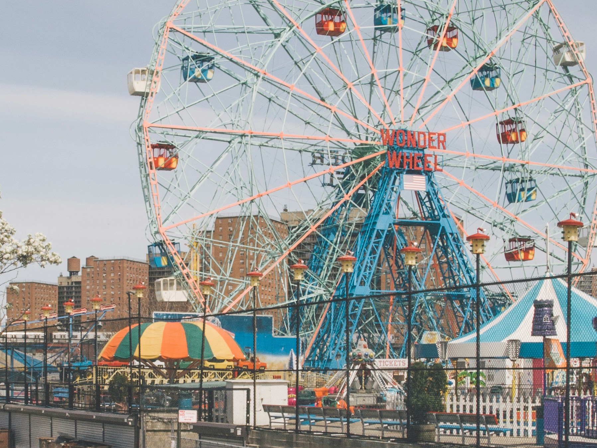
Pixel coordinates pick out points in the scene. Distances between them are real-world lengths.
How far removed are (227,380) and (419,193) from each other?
2363cm

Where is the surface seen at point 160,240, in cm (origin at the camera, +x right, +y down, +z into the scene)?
(-613, 73, 4536)

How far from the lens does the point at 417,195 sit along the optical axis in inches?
2235

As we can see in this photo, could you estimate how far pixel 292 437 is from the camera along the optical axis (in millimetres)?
28260

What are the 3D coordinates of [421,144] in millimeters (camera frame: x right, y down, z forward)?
(6351, -4107, 53943)

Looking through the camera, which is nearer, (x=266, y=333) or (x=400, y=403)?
(x=400, y=403)

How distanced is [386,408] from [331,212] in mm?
21197

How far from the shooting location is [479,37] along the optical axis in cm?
5609

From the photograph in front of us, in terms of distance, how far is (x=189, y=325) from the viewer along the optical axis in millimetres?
36020

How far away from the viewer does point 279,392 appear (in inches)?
1334

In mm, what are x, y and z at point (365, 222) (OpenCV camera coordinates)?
(3501, -73, 54525)

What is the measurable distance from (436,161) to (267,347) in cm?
1486

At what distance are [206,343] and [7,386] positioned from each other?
1210 cm

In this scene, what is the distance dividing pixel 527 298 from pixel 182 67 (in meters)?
21.3

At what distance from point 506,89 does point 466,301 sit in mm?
11557

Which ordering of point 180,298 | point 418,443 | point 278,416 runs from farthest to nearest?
point 180,298
point 278,416
point 418,443

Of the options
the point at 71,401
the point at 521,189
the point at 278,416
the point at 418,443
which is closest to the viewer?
the point at 418,443

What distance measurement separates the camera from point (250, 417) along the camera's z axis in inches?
1284

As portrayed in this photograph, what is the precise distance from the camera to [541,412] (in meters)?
22.1

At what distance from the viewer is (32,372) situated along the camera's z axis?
47.5m

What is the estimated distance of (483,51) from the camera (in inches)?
2202

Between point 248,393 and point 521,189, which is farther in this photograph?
point 521,189

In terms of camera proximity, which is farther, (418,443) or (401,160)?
(401,160)
